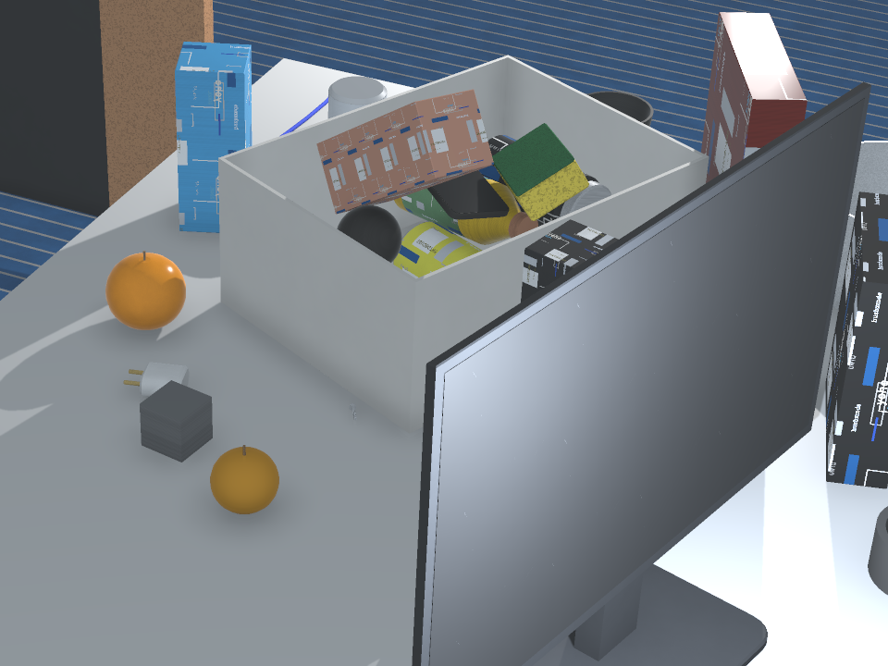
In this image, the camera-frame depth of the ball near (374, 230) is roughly 2.02 m.
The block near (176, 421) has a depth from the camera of 1.88 m.
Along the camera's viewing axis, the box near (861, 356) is 1.84 m out.
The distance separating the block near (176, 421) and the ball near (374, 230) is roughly 0.29 m.
